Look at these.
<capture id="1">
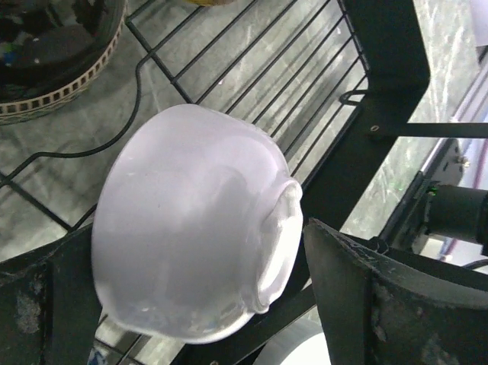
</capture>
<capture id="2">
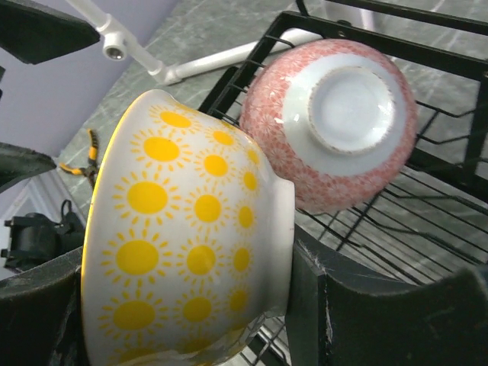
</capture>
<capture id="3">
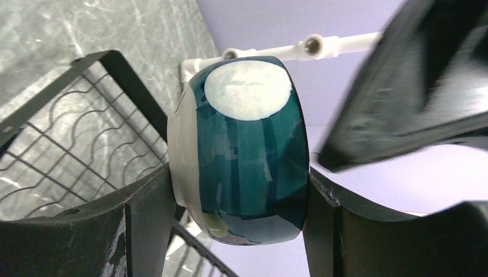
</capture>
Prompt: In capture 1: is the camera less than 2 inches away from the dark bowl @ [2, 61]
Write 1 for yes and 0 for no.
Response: 0

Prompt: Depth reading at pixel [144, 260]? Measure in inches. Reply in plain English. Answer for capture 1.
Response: 4.0 inches or so.

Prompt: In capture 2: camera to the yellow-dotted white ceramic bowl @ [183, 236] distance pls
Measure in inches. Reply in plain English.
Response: It's 3.3 inches away.

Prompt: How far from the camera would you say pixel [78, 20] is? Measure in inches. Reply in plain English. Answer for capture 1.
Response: 4.1 inches.

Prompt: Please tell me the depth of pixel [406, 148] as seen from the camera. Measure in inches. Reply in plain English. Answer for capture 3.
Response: 3.7 inches from the camera.

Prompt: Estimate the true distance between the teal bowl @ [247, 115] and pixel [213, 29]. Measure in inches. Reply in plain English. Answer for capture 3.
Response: My estimate is 24.5 inches.

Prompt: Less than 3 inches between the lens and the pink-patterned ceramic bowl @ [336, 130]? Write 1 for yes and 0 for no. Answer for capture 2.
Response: 0

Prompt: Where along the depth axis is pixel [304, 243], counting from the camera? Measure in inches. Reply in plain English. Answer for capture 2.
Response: Estimated at 4.2 inches.

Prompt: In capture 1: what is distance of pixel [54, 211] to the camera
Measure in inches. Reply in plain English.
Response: It's roughly 6.5 inches from the lens.

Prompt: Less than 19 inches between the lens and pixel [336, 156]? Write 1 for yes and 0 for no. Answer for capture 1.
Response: 1

